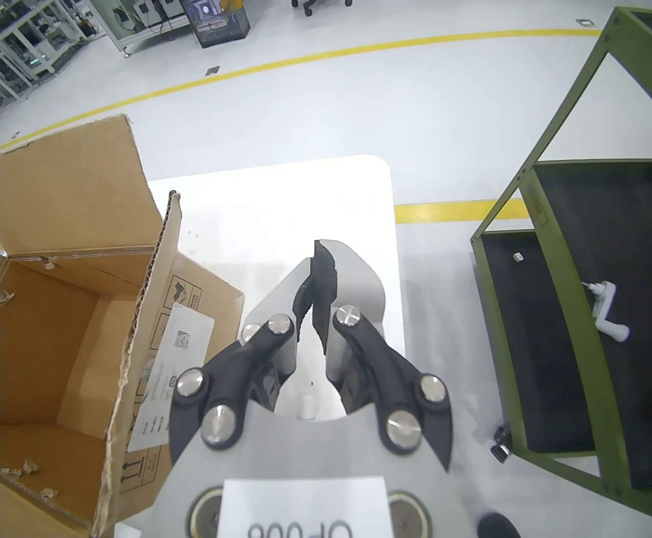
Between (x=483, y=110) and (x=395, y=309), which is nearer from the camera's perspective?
(x=395, y=309)

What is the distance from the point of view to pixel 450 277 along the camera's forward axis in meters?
0.92

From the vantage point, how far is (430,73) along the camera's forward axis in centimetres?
141.7

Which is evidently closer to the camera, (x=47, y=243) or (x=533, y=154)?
(x=47, y=243)

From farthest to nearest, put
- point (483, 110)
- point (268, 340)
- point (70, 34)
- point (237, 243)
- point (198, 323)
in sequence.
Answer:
point (70, 34)
point (483, 110)
point (237, 243)
point (198, 323)
point (268, 340)

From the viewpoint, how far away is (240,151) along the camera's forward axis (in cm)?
146.2

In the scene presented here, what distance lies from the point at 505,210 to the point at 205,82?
7.445ft

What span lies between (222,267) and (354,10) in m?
2.67

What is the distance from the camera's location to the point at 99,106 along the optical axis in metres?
2.14

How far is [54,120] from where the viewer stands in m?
2.27

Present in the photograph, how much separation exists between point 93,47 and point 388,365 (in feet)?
17.01

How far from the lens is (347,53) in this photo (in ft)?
5.45

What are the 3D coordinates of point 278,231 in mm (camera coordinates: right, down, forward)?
(-64, -53, 422)

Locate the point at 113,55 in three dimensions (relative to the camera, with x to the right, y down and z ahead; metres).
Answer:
(-2.358, -2.460, 2.623)

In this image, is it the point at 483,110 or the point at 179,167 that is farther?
the point at 179,167

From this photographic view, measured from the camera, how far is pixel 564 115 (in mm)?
407

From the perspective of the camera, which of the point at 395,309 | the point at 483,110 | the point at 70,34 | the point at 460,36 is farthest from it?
the point at 70,34

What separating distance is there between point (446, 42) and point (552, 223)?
180.8 cm

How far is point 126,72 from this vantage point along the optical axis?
230.5 centimetres

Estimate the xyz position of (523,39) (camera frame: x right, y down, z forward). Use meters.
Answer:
(1.385, -1.475, 1.394)

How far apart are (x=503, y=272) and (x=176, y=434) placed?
95.2 centimetres

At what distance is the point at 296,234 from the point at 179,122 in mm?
1894

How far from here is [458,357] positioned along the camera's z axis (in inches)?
31.67
